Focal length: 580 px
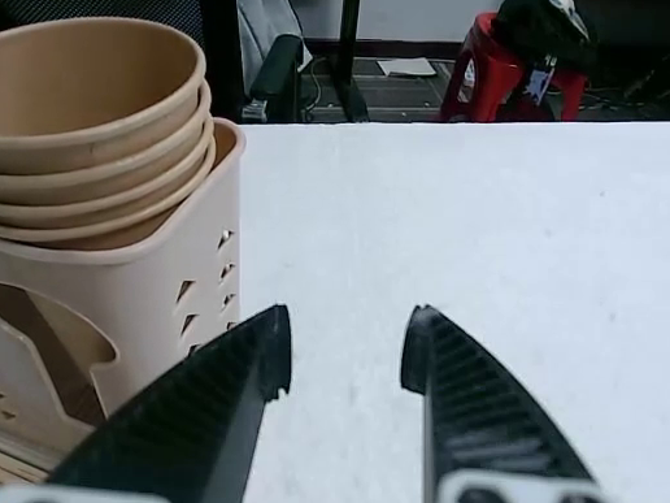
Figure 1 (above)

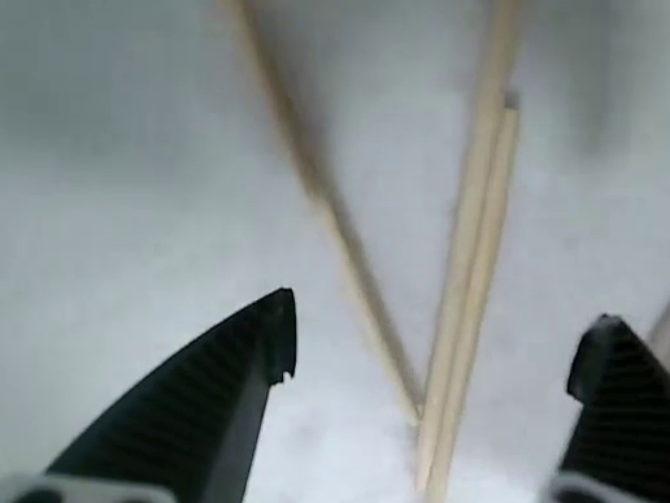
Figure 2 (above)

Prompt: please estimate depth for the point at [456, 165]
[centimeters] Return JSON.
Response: {"answer_cm": 14.2}

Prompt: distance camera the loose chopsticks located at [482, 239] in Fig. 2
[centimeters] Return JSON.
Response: {"answer_cm": 15.0}

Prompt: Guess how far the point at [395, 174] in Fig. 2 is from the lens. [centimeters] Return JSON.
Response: {"answer_cm": 14.2}

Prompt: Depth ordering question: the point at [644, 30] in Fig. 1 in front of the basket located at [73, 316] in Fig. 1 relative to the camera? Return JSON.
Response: {"answer": false}

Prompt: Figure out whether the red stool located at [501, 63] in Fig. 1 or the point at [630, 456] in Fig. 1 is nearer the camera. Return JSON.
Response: {"answer": "point at [630, 456] in Fig. 1"}

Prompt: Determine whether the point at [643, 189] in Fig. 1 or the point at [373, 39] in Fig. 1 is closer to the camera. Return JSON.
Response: {"answer": "point at [643, 189] in Fig. 1"}

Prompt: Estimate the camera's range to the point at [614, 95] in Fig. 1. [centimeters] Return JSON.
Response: {"answer_cm": 206.4}

